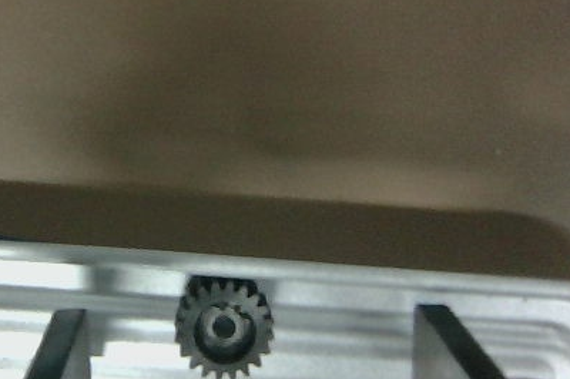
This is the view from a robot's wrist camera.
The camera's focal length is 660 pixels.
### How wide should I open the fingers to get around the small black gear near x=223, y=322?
0.021 m

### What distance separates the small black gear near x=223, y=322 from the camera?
Maybe 0.147 m.

